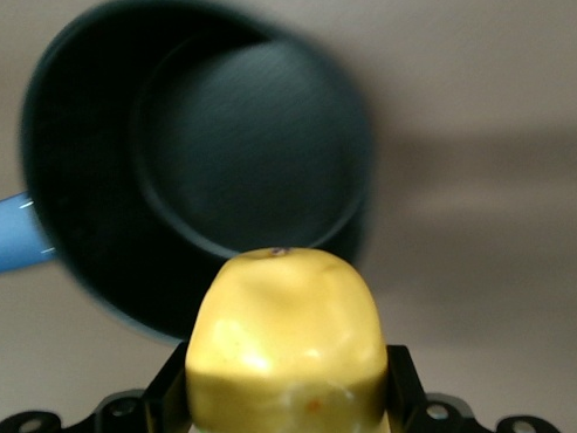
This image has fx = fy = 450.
[INFO] distant one of the spot at pixel x=283, y=321, the spot at pixel x=416, y=89: the spot at pixel x=416, y=89
[INFO] the spot at pixel x=428, y=116 distance from viewpoint: 0.249 metres
[INFO] front-most of the spot at pixel x=207, y=144, the spot at pixel x=560, y=145: the spot at pixel x=560, y=145
[INFO] estimated depth of the spot at pixel x=510, y=289: 0.271 metres
[INFO] camera depth of the spot at pixel x=77, y=178: 0.255 metres
